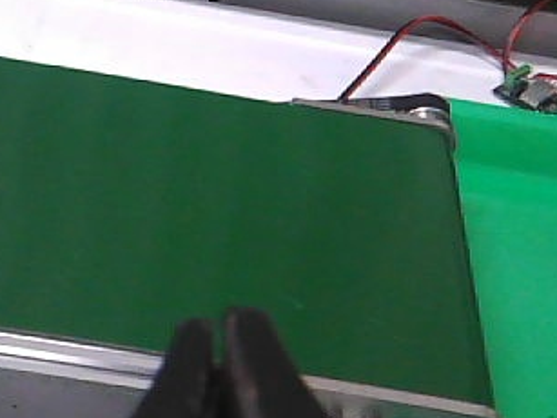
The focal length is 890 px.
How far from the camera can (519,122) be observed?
19.54 inches

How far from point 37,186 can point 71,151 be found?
0.95 inches

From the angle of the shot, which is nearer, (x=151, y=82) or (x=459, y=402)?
(x=459, y=402)

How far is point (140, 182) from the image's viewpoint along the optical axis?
0.36 meters

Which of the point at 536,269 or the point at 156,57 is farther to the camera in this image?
the point at 156,57

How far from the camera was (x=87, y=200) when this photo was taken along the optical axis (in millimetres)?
351

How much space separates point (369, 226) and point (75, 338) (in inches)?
5.10

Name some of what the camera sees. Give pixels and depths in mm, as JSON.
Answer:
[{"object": "belt", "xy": [2, 180], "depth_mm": 349}]

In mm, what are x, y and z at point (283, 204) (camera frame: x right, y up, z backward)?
(2, 2, -371)

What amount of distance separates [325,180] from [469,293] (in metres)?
0.07

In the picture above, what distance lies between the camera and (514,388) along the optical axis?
40.9 centimetres

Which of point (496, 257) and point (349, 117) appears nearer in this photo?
point (349, 117)

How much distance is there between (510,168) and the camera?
50.7 centimetres

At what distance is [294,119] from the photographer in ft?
1.34

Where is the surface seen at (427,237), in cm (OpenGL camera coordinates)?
(6.0, -1.1, -37.1)

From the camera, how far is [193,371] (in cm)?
9.6

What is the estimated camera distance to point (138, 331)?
315 millimetres

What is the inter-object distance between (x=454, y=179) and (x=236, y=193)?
0.326ft
